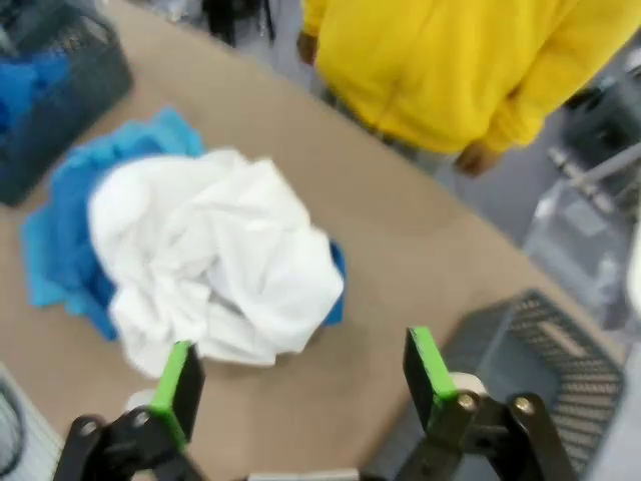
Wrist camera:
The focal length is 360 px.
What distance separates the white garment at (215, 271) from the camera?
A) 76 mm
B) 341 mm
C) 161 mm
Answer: B) 341 mm
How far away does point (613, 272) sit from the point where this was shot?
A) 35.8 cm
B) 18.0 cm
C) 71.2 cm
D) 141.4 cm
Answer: D) 141.4 cm
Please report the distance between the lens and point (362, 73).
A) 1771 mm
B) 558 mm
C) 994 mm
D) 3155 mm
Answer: B) 558 mm
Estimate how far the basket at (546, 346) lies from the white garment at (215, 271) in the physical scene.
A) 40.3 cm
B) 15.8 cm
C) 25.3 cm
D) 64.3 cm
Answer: A) 40.3 cm
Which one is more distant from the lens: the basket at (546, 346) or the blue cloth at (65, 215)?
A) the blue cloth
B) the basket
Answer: B) the basket
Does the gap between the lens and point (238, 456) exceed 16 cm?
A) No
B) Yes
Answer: B) Yes
